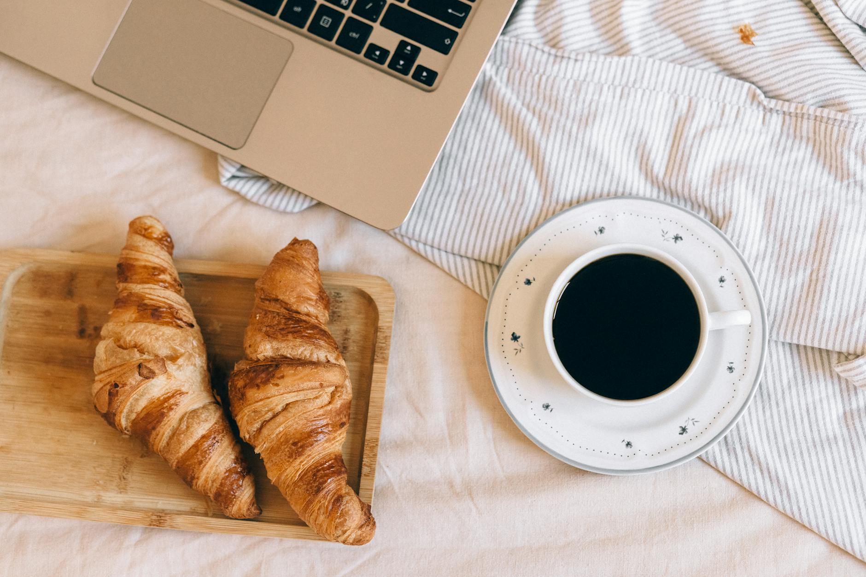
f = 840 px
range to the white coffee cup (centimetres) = 45
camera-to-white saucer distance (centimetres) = 49
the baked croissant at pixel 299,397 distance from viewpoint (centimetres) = 47
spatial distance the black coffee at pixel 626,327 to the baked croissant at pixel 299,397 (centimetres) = 18
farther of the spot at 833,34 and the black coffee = spot at 833,34
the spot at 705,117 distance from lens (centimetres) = 52
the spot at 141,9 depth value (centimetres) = 52
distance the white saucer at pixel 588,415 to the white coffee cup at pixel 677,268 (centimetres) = 10
